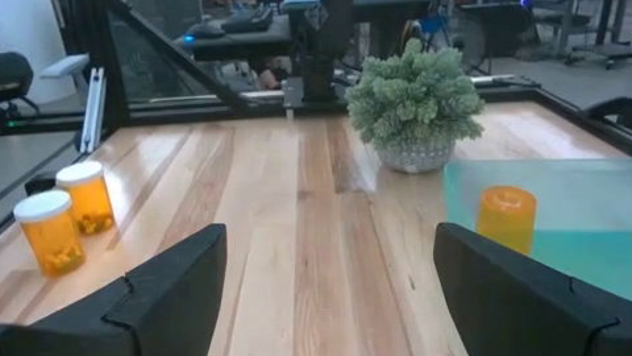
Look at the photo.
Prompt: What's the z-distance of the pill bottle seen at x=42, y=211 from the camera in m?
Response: 0.355 metres.

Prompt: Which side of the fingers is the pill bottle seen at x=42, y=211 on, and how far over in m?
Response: Left: 0.216 metres.

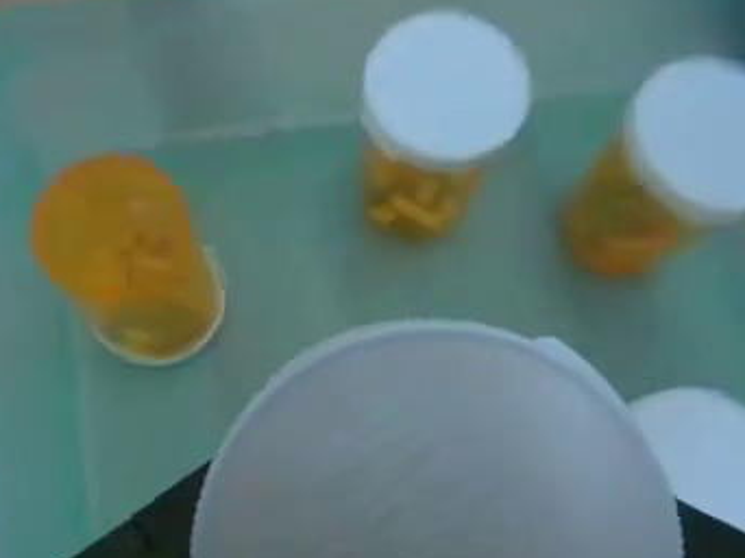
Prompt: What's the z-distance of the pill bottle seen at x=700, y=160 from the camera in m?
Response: 0.204 metres.

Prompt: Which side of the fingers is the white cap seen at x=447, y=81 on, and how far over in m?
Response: Right: 0.023 metres.

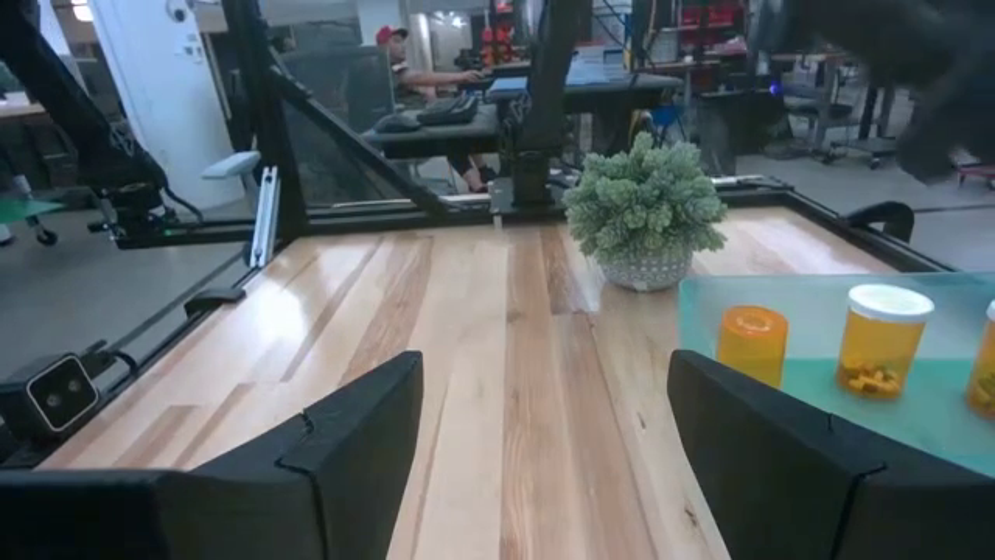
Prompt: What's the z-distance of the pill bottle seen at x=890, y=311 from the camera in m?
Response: 0.318 metres.

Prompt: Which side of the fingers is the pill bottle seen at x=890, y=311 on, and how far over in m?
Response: Right: 0.238 metres.

